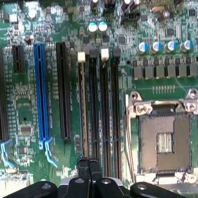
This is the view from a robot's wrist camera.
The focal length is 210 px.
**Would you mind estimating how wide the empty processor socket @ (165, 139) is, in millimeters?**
Close to 49 millimeters.

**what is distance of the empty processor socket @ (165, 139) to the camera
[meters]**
Roughly 0.198 meters.

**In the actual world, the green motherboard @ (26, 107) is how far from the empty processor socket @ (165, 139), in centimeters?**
approx 13.8 centimeters

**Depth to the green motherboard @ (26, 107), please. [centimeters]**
I'd estimate 20.1 centimeters.

